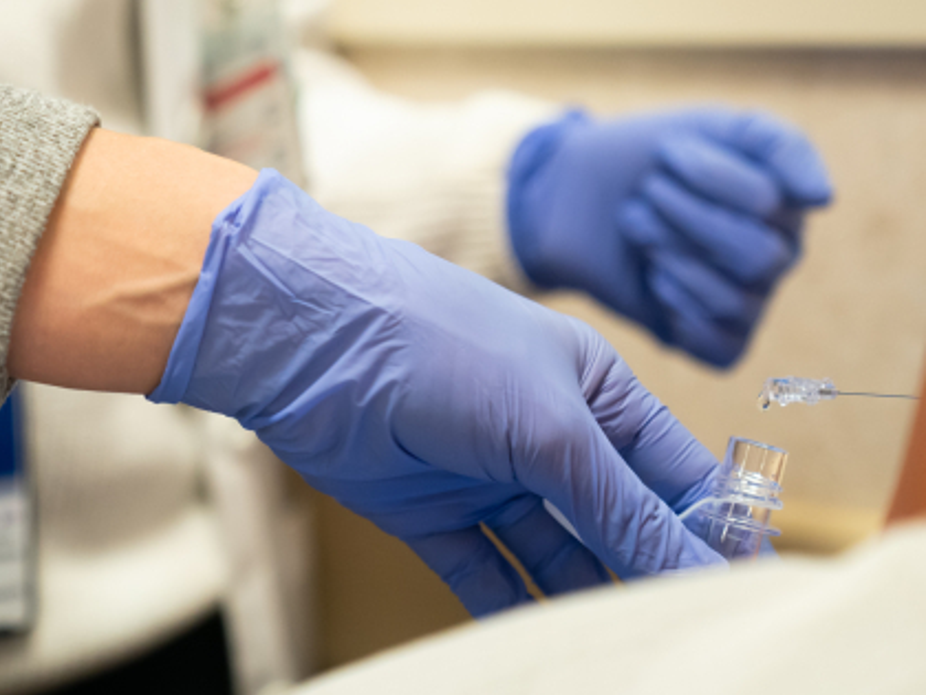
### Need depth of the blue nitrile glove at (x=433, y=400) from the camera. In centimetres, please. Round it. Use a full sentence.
Seen from the camera, the blue nitrile glove at (x=433, y=400) lies at a depth of 29 cm.

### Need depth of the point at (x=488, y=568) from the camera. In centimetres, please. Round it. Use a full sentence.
Seen from the camera, the point at (x=488, y=568) lies at a depth of 31 cm.

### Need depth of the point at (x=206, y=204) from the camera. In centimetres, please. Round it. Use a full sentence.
Seen from the camera, the point at (x=206, y=204) lies at a depth of 30 cm.

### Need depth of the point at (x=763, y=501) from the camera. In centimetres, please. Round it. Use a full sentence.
Seen from the camera, the point at (x=763, y=501) lies at a depth of 28 cm.

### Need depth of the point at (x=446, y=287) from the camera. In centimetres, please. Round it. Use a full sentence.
Seen from the camera, the point at (x=446, y=287) lies at a depth of 30 cm.

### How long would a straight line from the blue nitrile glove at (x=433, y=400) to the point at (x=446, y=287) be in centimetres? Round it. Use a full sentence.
Measured point to point, the blue nitrile glove at (x=433, y=400) and the point at (x=446, y=287) are 3 cm apart.

